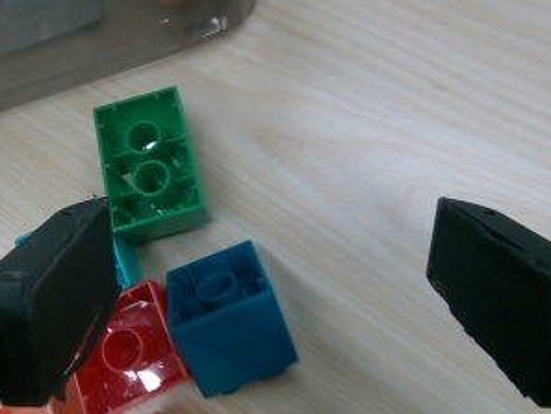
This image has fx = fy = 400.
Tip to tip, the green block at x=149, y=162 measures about 2 inches.
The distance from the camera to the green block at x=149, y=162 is 5 inches.
